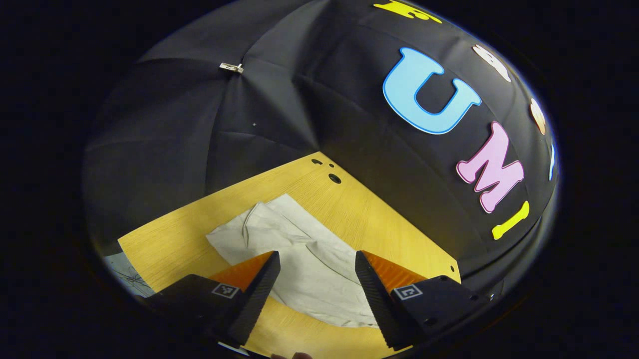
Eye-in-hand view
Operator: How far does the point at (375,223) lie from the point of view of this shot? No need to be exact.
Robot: Looks like 47 cm.
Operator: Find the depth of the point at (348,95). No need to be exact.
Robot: Roughly 48 cm.
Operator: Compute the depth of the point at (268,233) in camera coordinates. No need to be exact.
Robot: That's 25 cm.
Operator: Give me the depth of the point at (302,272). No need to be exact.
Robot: That's 21 cm.
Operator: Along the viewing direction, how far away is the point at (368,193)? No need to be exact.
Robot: Looks like 64 cm.
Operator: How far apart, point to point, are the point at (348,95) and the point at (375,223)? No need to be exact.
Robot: Looks like 50 cm.
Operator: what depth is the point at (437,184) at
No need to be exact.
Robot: 48 cm.
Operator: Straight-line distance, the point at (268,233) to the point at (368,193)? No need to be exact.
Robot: The distance is about 49 cm.
